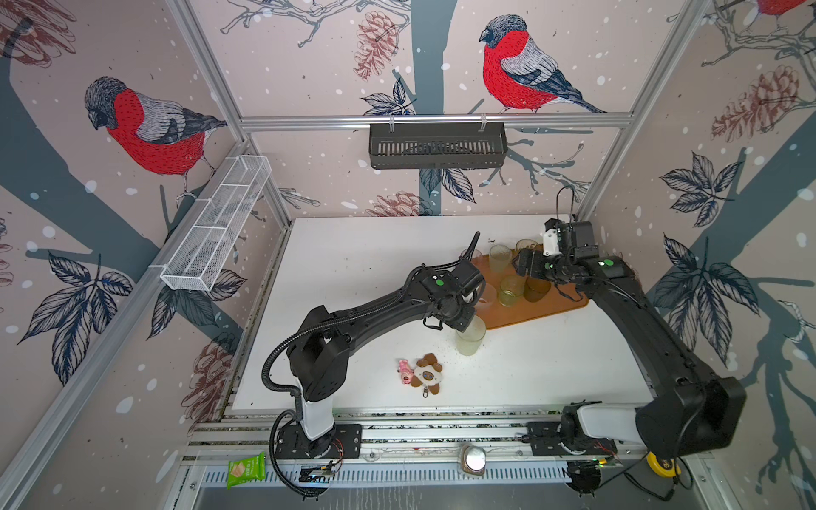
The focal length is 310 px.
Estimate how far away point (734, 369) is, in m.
0.649
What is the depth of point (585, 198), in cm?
119.3
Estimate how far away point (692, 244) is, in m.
0.739
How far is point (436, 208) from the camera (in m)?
1.237
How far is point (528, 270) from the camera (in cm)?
71.8
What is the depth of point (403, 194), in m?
1.190
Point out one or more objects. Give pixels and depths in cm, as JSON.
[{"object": "pale green textured glass", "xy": [500, 255], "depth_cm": 105.8}, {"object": "bright green clear glass", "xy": [511, 290], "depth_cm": 99.9}, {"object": "pink small toy", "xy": [406, 372], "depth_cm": 81.4}, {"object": "brown flower plush keychain", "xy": [427, 371], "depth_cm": 82.2}]
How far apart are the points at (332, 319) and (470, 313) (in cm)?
35.9
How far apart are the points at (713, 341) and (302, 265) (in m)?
1.158
